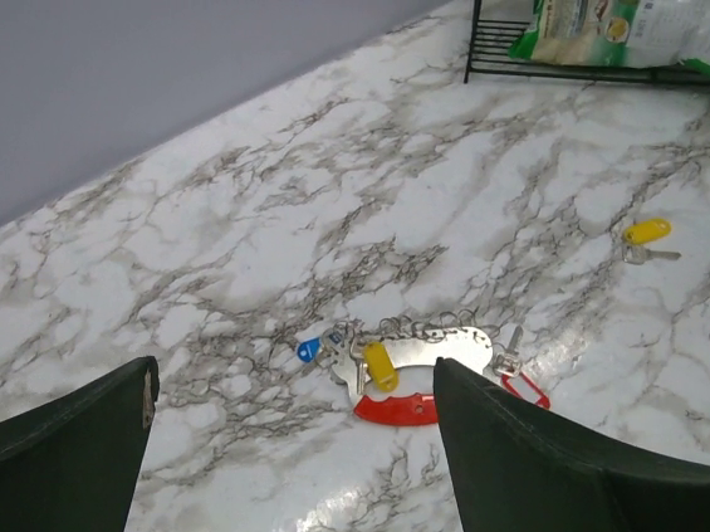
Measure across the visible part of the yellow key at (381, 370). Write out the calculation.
True size ≈ 4.8 cm
Endpoints: (368, 343), (391, 390)
Size in the image = √((391 − 368)² + (390 − 343)²) = 52 px
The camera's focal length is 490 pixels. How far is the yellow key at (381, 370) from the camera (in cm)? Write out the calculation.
Depth = focal length × true size / size in the image = 490 × 4.8 / 52 = 45.2 cm
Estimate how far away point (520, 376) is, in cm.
44.9
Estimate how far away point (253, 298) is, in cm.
52.0
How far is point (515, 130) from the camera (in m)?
0.575
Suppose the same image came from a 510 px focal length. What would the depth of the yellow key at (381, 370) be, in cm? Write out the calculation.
Depth = focal length × true size / size in the image = 510 × 4.8 / 52 = 47.1 cm
